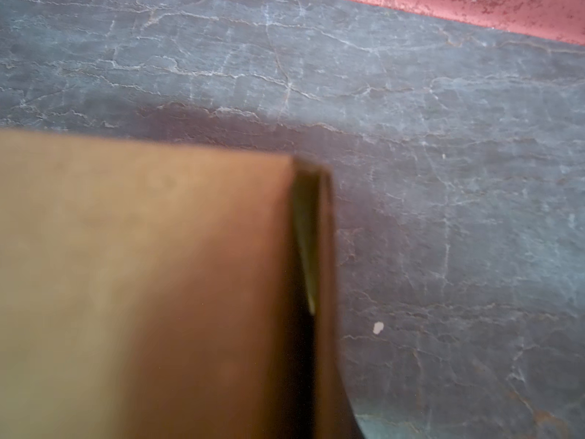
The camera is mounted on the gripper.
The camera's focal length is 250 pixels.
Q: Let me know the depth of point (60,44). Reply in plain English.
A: From the viewpoint of this photo, point (60,44) is 25.3 centimetres away.
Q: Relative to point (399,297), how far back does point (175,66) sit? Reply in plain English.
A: The front-to-back separation from point (399,297) back to point (175,66) is 8.0 centimetres.
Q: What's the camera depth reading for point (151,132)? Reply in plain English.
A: The camera depth at point (151,132) is 20.9 centimetres.
